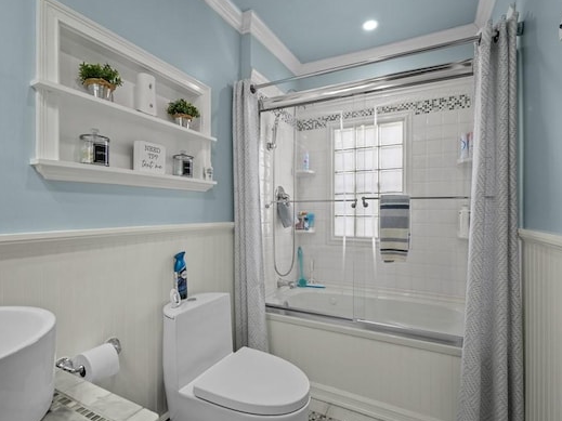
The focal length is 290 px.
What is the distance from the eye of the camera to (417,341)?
5.23 feet

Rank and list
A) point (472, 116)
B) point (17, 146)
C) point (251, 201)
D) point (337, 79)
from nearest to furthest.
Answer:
point (17, 146) < point (472, 116) < point (251, 201) < point (337, 79)

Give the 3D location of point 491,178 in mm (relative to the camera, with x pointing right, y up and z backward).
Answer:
(994, 153, -1349)

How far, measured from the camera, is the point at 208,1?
6.10ft

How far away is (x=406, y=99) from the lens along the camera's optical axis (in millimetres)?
1934

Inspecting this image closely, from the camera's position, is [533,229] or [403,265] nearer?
[533,229]

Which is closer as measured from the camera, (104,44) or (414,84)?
(104,44)

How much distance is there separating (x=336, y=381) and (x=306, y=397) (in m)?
0.66

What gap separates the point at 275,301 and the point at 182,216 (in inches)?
38.9

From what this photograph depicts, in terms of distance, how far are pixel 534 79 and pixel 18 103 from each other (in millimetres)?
1994

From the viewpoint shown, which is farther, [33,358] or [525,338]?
[525,338]

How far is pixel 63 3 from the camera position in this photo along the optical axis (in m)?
1.16

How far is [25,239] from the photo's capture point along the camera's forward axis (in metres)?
1.04

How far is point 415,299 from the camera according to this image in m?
2.14

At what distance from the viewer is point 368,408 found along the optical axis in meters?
1.72

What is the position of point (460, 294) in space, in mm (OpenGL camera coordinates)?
(1234, -579, -1974)

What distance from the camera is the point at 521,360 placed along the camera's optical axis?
1.27 meters

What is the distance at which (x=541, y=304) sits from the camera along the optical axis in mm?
1109

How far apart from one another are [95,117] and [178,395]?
51.5 inches

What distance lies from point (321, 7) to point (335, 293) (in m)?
2.09

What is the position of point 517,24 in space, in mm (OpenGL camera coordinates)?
(1073, 846, -1283)

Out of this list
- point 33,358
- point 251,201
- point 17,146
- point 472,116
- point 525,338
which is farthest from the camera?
point 251,201

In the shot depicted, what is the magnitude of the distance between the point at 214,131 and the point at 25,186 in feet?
3.49
